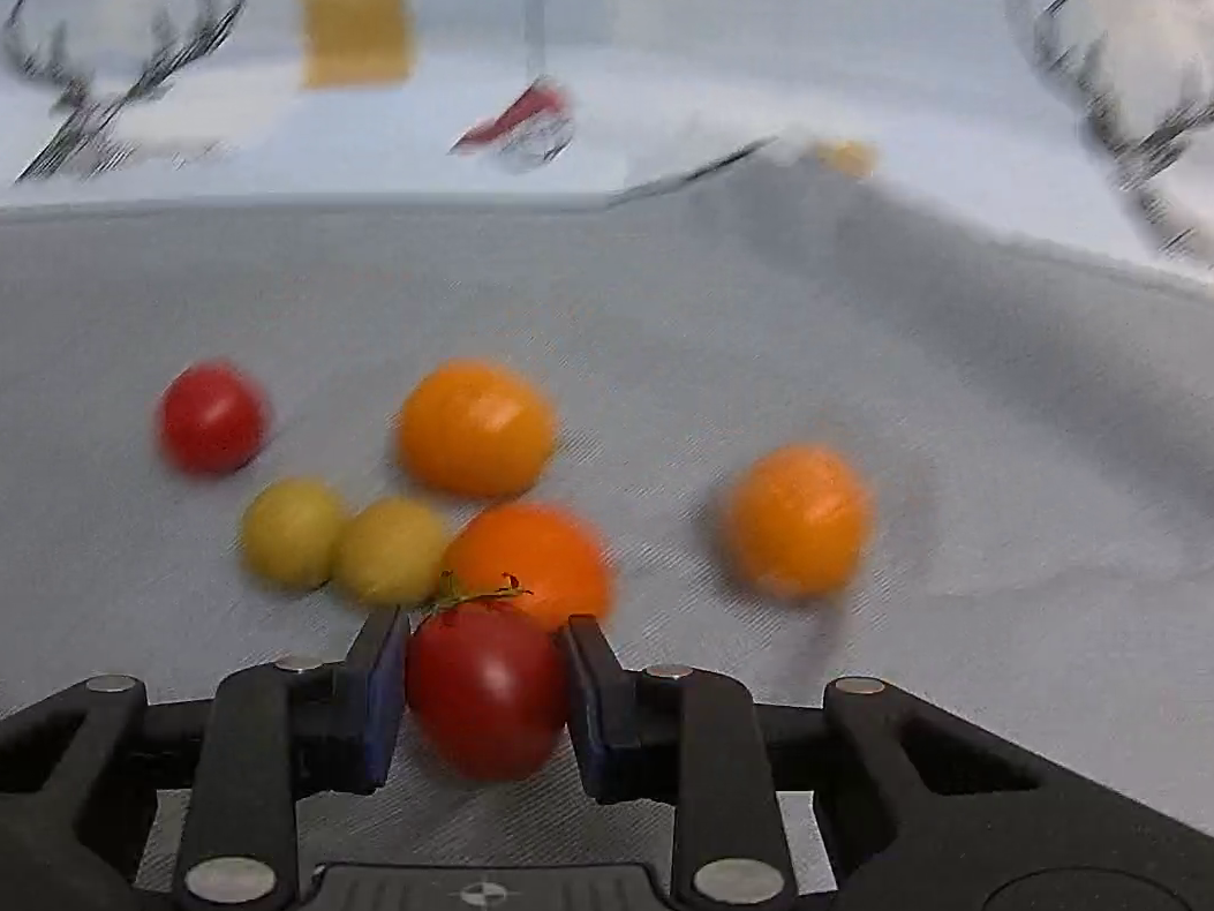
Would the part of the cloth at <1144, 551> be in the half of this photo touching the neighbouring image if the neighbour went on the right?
yes

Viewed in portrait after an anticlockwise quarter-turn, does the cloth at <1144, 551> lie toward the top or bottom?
top

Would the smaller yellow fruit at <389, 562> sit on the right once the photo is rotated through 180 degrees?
yes

